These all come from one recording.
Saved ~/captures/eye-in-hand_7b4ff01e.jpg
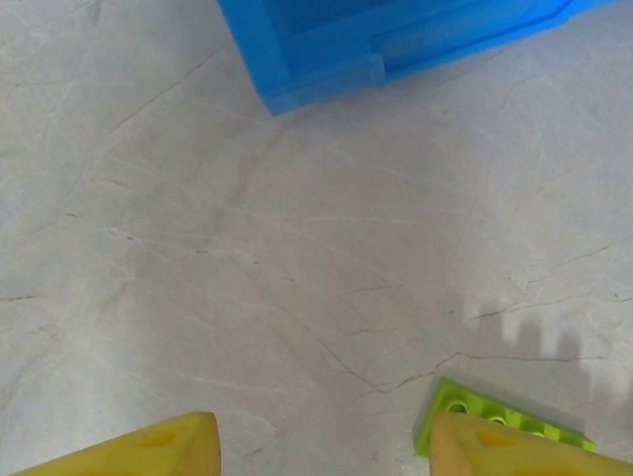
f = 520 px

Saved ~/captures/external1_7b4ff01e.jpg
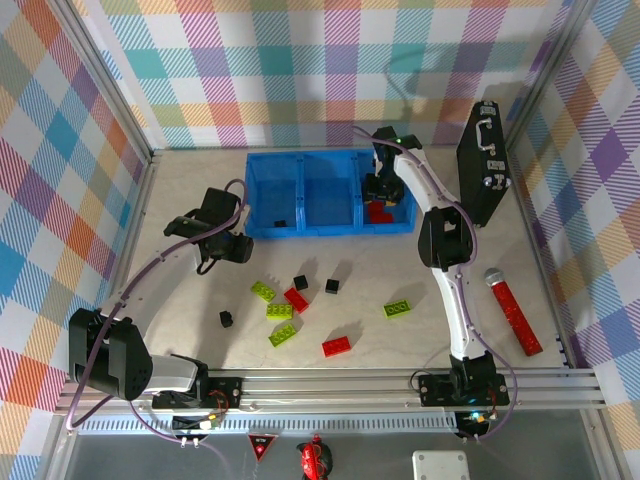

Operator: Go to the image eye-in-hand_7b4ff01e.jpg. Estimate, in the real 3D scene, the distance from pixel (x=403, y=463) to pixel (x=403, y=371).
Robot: ~38 mm
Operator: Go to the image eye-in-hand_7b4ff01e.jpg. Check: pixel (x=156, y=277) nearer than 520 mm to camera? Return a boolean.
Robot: true
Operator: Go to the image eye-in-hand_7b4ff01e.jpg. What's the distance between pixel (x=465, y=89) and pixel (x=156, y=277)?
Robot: ~152 mm
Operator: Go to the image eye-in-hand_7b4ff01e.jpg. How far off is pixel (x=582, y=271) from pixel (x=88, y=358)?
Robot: ~212 mm
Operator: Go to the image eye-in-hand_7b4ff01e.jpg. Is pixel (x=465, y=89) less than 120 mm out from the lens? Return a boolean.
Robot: false
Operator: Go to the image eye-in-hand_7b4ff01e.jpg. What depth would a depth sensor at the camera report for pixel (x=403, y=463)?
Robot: ~215 mm
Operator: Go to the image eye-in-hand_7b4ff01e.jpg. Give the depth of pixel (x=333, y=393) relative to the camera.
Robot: ~218 mm
